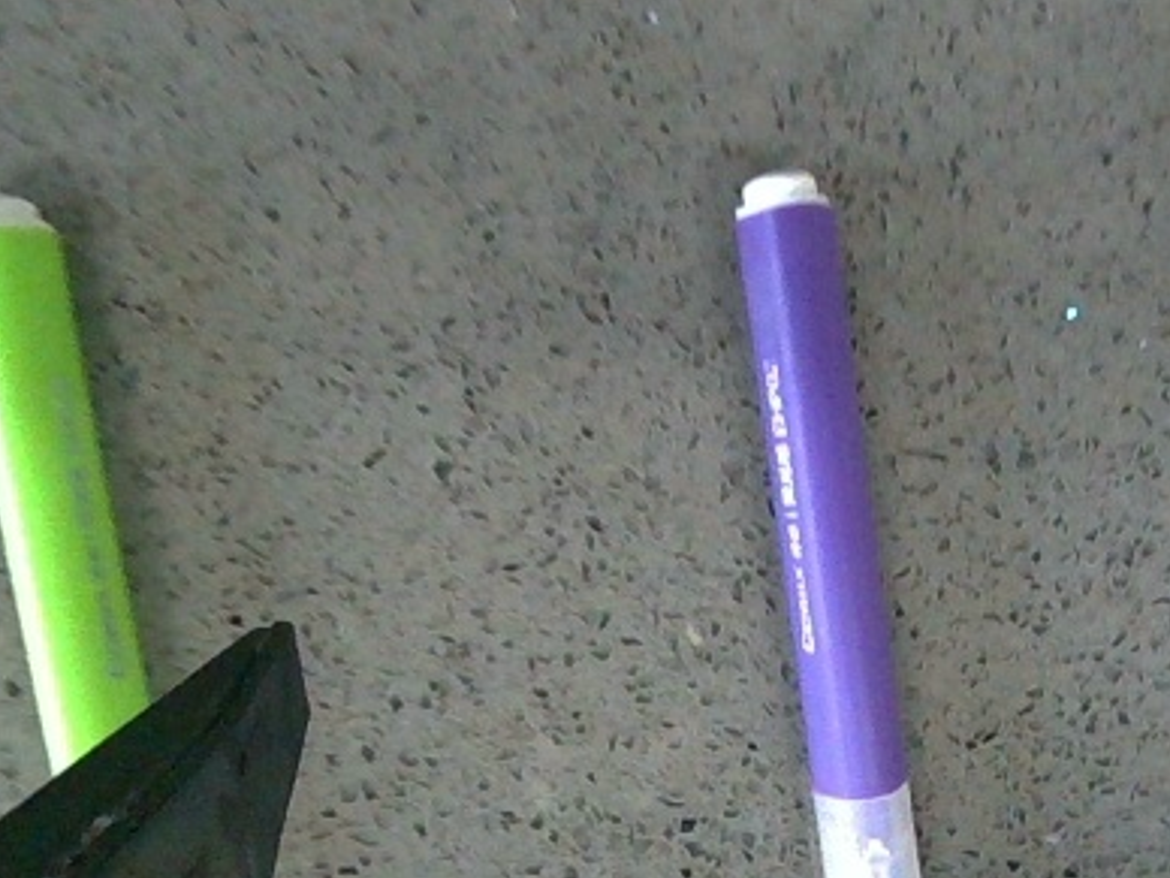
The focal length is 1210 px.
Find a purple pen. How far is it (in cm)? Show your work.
Position in the image: (785, 224)
Endpoints: (789, 604), (881, 592)
Apparent size = √((881 - 789)² + (604 - 592)²) = 93 px
True size ≈ 1.5 cm
Distance = focal length · true size / apparent size = 1210 · 1.5 / 93 = 19.5 cm
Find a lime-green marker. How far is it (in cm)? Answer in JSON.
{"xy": [1, 248], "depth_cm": 17.7}
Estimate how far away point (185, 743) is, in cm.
8.1
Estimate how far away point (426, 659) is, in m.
0.192
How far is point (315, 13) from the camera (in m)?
0.195
